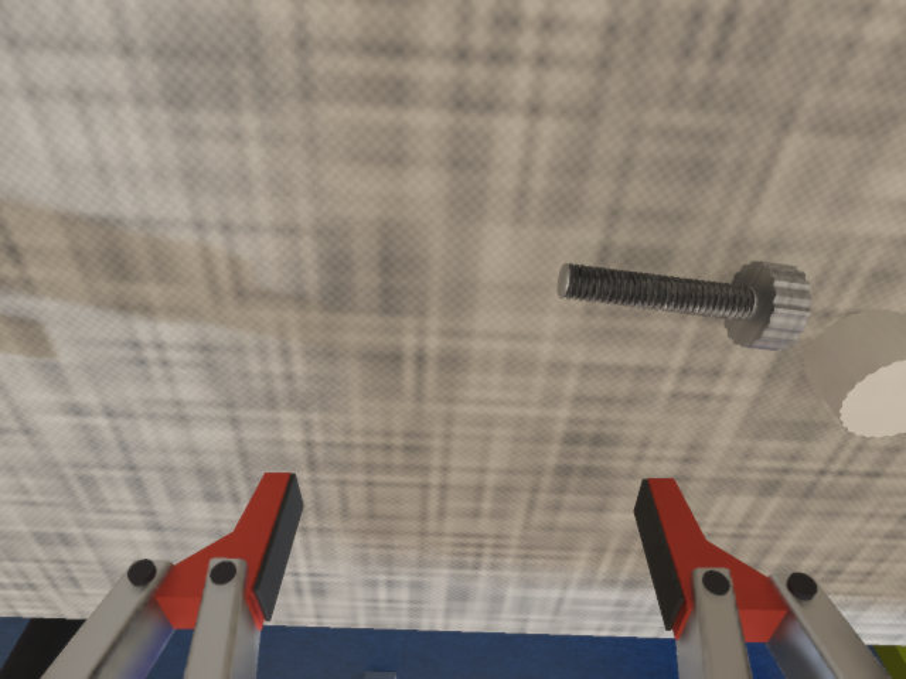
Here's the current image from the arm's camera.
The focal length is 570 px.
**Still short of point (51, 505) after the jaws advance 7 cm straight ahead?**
nope

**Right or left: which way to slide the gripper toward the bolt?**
right

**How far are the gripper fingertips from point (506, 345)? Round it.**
4 cm

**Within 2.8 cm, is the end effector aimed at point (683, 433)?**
nope

